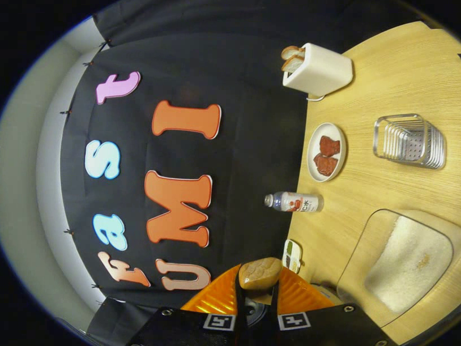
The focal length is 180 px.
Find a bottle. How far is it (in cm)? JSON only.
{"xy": [284, 201], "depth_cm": 53.6}
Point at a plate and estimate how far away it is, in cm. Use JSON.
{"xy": [327, 130], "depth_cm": 52.1}
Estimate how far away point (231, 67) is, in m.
0.668
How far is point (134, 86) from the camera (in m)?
0.604
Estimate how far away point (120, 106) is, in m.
0.610
